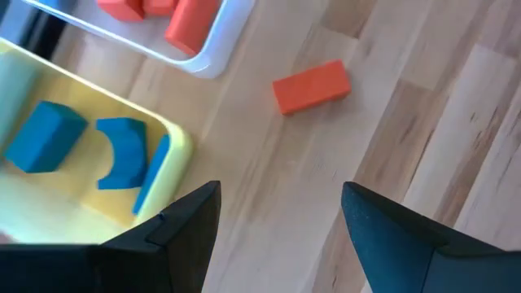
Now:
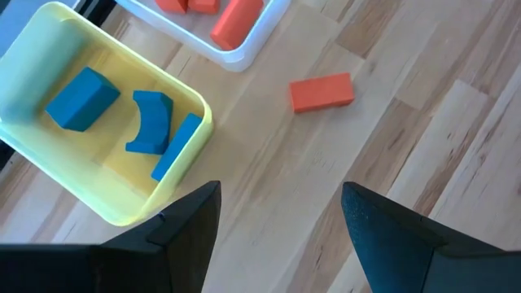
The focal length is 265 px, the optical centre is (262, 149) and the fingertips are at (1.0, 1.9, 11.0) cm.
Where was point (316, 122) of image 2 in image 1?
[311, 123]
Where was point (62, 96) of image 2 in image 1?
[20, 138]
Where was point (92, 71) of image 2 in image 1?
[49, 104]
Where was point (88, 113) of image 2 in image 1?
[53, 151]
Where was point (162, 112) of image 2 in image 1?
[133, 139]
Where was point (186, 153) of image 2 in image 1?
[162, 181]
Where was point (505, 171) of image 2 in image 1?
out of view
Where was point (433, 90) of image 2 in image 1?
[447, 64]
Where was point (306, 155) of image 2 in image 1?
[304, 163]
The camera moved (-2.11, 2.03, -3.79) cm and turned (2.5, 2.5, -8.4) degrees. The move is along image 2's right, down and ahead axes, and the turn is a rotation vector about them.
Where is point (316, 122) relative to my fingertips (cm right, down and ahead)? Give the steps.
In image 1: (311, 123)
Lens distortion: small
Corrected for the turn = (311, 123) rotated by (-2.5, -2.5, 8.4) degrees = (301, 141)
Shift in y = 141 - 122 = 19 px
Pixels from centre = 141 - 149 = -8 px
Depth = (focal length * move down - pixels from centre * move ahead) / shift = (265 * 2.03 - (-8) * (-3.79)) / 19 = (537.95 - 30.32) / 19 = 507.63 / 19 = 26.7 cm
Right of the camera = (x - centre x) * depth / focal length = (316 - 262) * 26.7 / 265 = 5.4 cm
Down from the camera = (y - centre y) * depth / focal length = (122 - 149) * 26.7 / 265 = -2.7 cm
Offset = (right, down, depth) - fingertips = (5.4, -2.7, 26.7) - (1.0, 1.9, 11.0) = (4.4, -4.6, 15.7) cm
Is that point where the fingertips would close? no
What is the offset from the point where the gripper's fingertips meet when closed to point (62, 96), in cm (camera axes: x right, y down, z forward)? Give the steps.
In image 1: (20, 138)
Lens distortion: small
Corrected for the turn = (20, 138) rotated by (-2.5, -2.5, 8.4) degrees = (3, 112)
Shift in x = 3 - 62 = -59 px
Pixels from centre = 3 - 262 = -259 px
Depth = (focal length * move right - pixels from centre * move ahead) / shift = (265 * (-2.11) - (-259) * (-3.79)) / (-59) = (-559.15 - 981.61) / (-59) = -1540.76 / (-59) = 26.1 cm
Right of the camera ≈ -20.0 cm
Down from the camera ≈ -5.3 cm
Offset = (right, down, depth) - fingertips = (-20.0, -5.3, 26.1) - (1.0, 1.9, 11.0) = (-21.0, -7.2, 15.1) cm
Is that point where the fingertips would close? no
